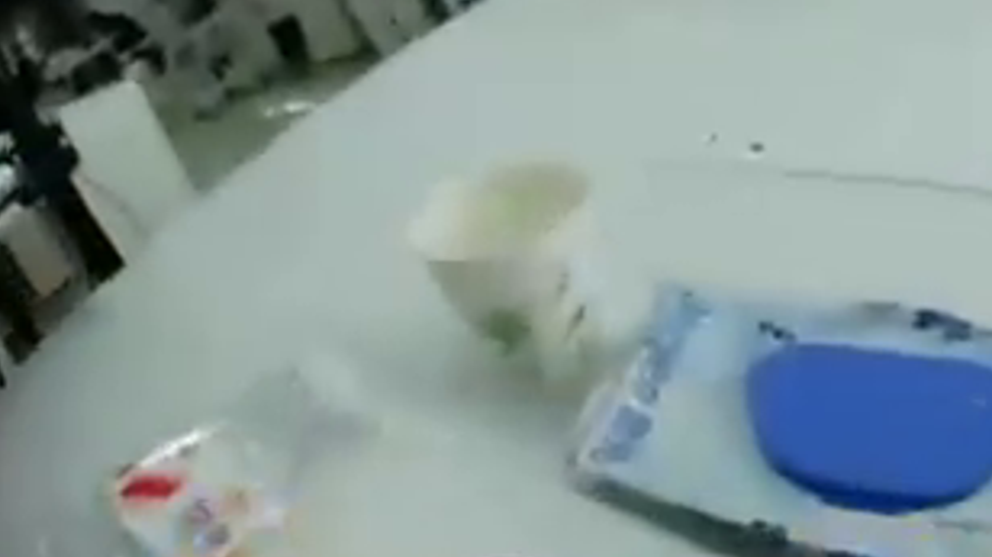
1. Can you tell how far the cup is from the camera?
24.9 cm
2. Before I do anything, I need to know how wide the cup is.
5.8 cm
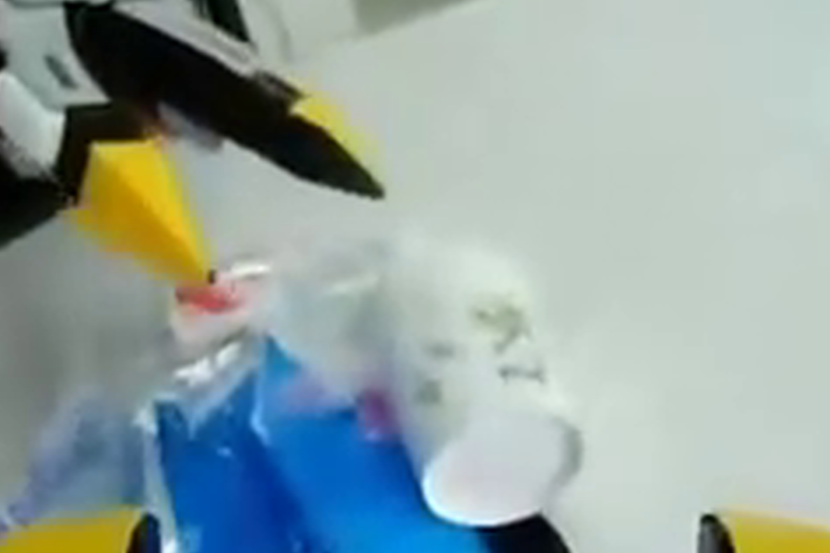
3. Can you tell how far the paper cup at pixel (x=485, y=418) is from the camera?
20.5 cm
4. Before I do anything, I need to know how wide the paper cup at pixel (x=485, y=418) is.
5.0 cm
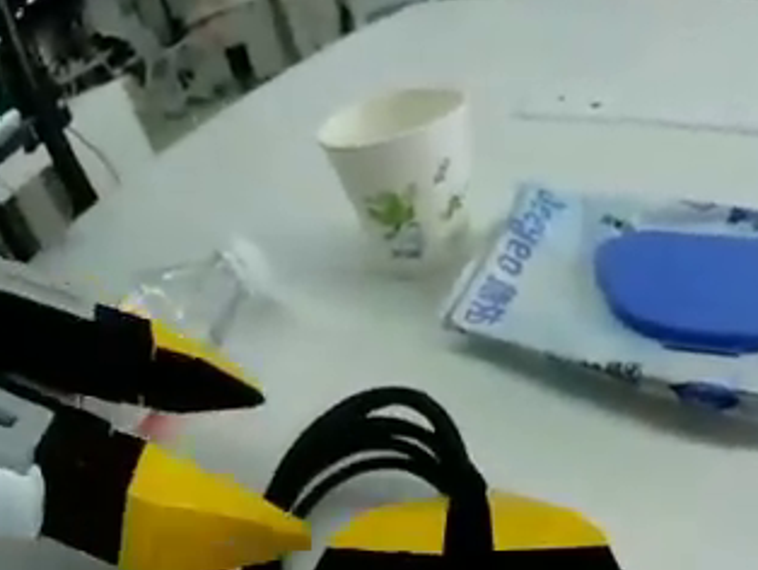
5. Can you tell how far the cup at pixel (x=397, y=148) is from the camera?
21.3 cm
